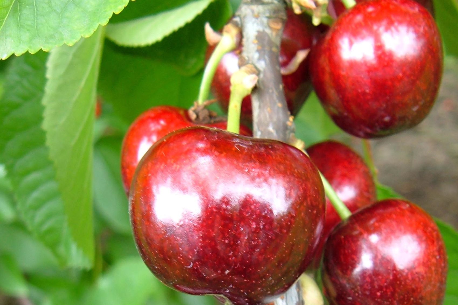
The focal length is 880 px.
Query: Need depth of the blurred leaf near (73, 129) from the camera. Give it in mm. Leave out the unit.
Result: 170
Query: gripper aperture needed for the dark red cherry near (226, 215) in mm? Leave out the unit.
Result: 28
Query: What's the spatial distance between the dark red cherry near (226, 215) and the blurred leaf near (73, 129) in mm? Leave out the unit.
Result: 56
